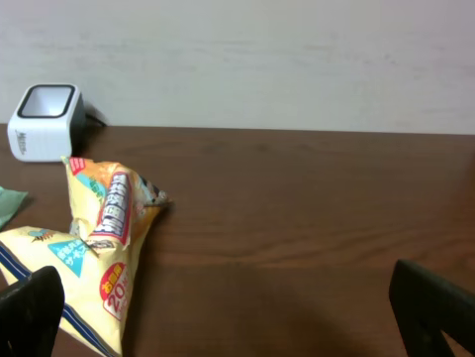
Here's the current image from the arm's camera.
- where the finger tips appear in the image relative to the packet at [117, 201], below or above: below
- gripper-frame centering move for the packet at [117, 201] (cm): left: 8.8, down: 6.0
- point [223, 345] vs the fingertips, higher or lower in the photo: lower
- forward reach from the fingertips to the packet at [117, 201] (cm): 16.5
